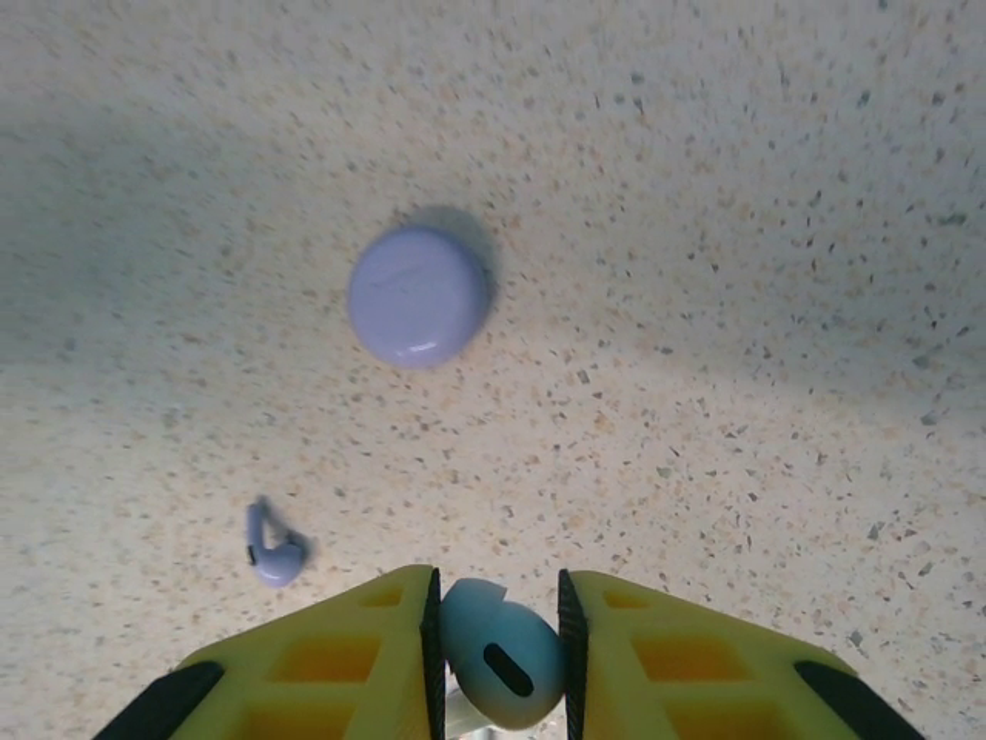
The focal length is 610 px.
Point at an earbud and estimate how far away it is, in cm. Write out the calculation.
Position in the image: (501, 662)
Endpoints: (446, 599), (554, 707)
Apparent size = sqrt((554 - 446)**2 + (707 - 599)**2) = 153 px
True size ~ 2.0 cm
Distance = focal length * true size / apparent size = 610 * 2.0 / 153 = 8.0 cm
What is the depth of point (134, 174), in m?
0.261
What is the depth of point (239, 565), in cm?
22.9
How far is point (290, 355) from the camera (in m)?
0.232
